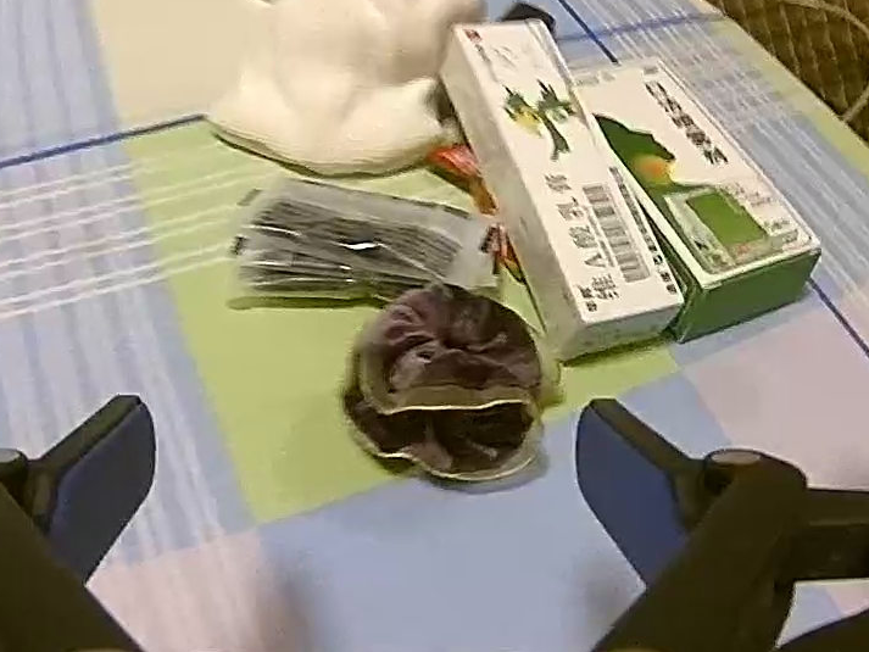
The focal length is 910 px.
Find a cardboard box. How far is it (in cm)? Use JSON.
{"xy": [591, 261], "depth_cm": 28.1}
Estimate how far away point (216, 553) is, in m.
0.24
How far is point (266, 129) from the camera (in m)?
0.34
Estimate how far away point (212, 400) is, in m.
0.27
